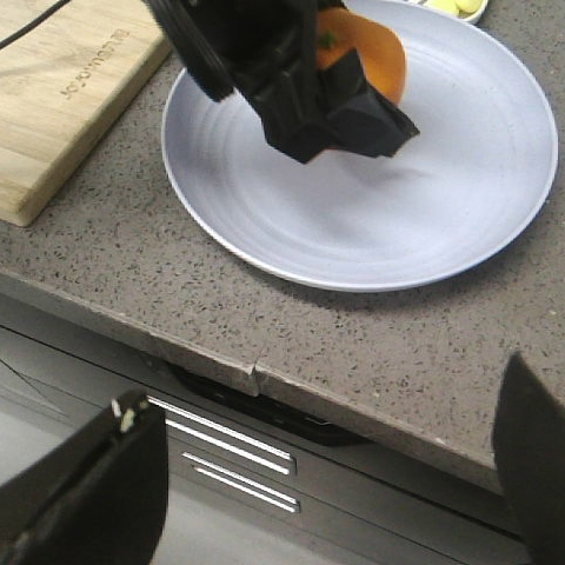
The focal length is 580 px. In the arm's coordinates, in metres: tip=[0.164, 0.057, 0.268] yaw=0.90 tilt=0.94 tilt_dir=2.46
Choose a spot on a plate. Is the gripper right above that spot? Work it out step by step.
Plate: at (349, 223)
Going straight down, the gripper lands at: (328, 550)
Offset right in the image ≈ 0.017 m
Offset up in the image ≈ 0.168 m
Image right, in the arm's axes = (cos(yaw), sin(yaw)) = (cos(0.90), sin(0.90)) = (0.622, 0.783)
Image up, in the arm's axes = (-sin(yaw), cos(yaw)) = (-0.783, 0.622)
Move = offset right · image right + offset up · image up = 0.017 · (0.622, 0.783) + 0.168 · (-0.783, 0.622) = (-0.121, 0.118) m
Goal = tip + move = (0.164, 0.057) + (-0.121, 0.118) = (0.043, 0.175) m
Length of the move = √((-0.121)² + 0.118²) = 0.169 m
Lined up (within 0.02 m)? 0.169 ≥ 0.02, so no
